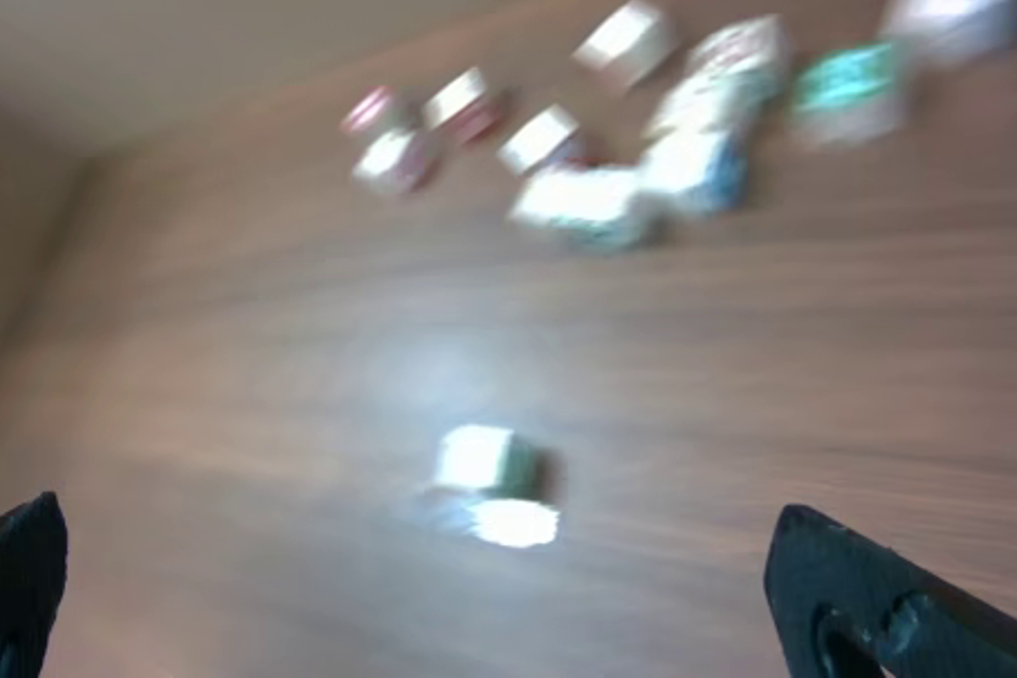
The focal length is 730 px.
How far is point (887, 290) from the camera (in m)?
0.31
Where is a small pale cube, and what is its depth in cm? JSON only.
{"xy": [627, 48], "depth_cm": 42.7}
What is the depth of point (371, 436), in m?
0.46
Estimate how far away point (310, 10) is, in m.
0.65
